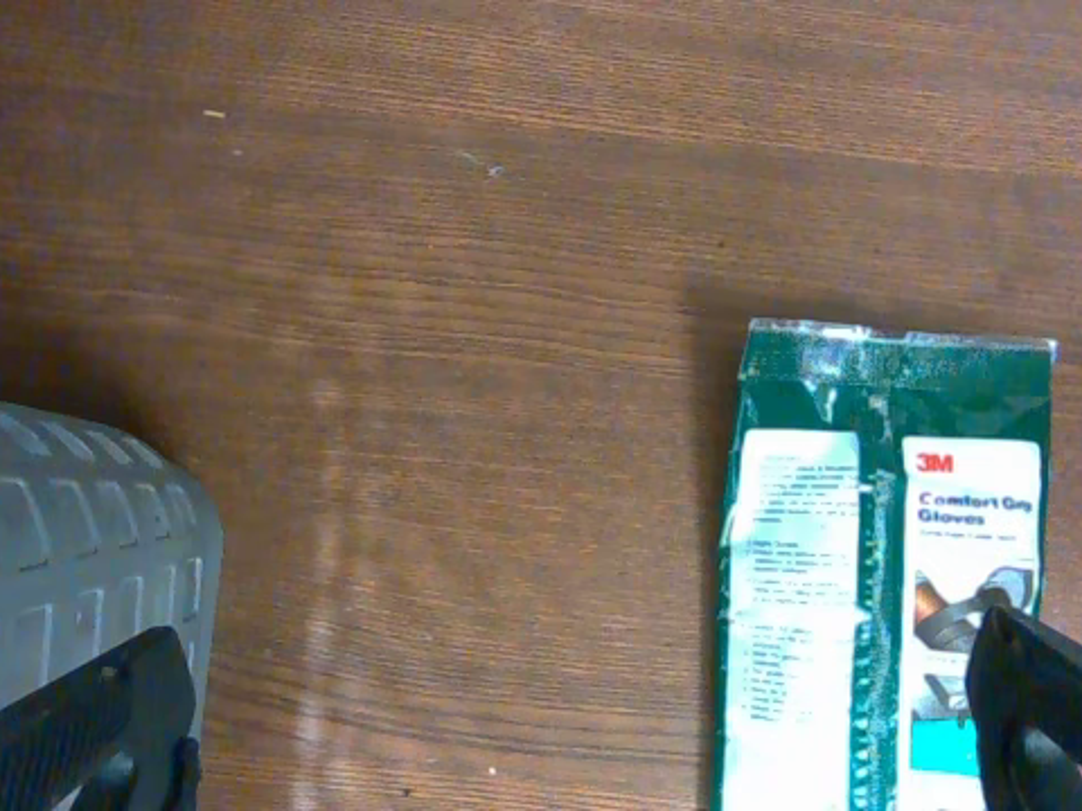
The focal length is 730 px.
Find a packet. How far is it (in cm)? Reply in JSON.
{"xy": [884, 508], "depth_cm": 29.7}
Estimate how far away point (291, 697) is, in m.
0.310
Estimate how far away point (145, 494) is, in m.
0.236
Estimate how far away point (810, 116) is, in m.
0.322
